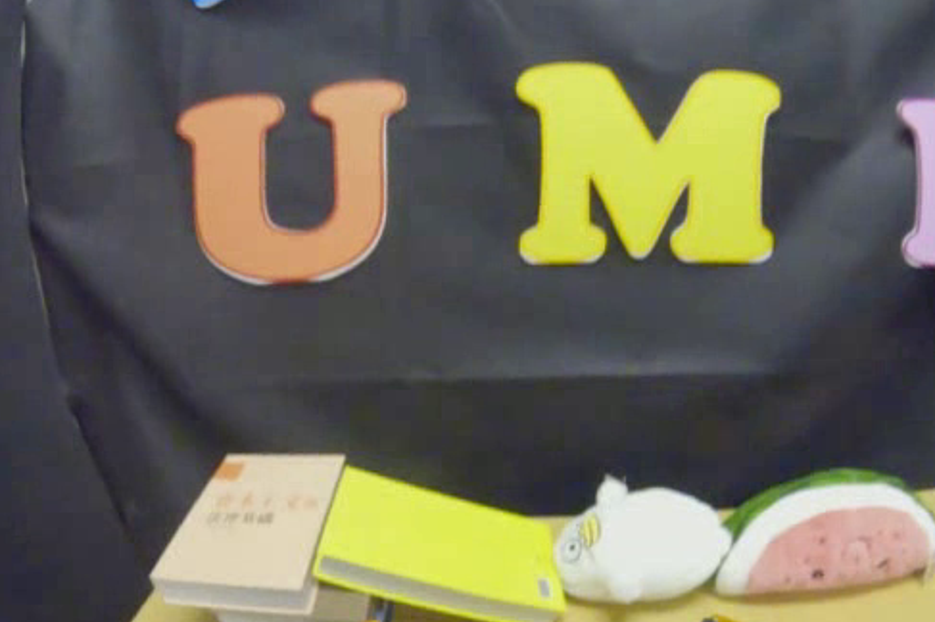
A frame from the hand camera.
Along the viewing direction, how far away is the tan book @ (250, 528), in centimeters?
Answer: 54.9 cm
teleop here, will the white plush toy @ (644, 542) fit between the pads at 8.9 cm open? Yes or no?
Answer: no
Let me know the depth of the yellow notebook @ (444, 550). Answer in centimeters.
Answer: 60.1 cm
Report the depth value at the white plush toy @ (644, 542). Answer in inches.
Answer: 24.1 in
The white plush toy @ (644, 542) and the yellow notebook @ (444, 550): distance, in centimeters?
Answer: 20.3 cm
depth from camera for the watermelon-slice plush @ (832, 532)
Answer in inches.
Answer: 23.8 in
